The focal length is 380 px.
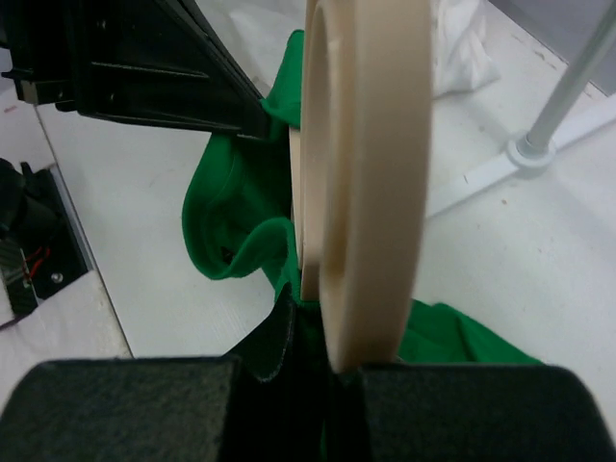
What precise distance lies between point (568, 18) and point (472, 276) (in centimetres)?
40.0

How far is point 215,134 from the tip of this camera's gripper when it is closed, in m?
0.087

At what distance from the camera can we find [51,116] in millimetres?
619

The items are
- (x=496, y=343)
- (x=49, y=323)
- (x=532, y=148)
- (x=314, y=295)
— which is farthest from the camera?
(x=49, y=323)

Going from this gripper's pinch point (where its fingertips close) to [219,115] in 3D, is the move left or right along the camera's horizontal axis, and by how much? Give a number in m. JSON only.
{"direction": "left", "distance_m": 0.042}

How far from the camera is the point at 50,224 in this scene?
0.519 metres

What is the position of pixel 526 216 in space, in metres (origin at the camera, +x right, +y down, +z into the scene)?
(0.258, -0.026, 0.459)

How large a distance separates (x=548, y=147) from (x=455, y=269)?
0.608ft

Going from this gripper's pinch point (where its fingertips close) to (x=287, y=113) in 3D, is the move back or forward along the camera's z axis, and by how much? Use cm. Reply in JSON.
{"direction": "forward", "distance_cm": 2.4}

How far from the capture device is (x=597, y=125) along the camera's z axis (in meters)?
0.466

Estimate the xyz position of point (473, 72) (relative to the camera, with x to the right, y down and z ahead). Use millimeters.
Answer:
(213, -222, 507)

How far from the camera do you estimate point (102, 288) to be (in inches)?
19.65

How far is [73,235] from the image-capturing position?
0.530 metres

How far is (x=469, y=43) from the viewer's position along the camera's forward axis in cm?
50.1

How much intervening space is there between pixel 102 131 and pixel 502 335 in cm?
63.7

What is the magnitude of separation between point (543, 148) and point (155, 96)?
1.436ft

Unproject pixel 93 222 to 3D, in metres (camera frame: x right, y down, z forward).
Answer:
(-0.318, -0.020, 0.539)

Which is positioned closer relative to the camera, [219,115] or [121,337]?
[219,115]

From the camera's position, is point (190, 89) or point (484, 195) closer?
point (190, 89)

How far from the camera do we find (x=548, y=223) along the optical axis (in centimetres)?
45.2

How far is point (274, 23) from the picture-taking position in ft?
1.600

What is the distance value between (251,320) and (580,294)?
38.0 centimetres

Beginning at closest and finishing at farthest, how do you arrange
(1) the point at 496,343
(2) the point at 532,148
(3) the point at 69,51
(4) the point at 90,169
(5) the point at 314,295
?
(5) the point at 314,295 < (3) the point at 69,51 < (1) the point at 496,343 < (2) the point at 532,148 < (4) the point at 90,169

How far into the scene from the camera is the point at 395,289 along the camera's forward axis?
60 mm

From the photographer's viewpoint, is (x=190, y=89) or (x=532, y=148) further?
(x=532, y=148)

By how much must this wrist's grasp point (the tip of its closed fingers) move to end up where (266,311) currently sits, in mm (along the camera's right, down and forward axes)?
(-59, 73, 313)

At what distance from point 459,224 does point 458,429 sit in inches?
18.44
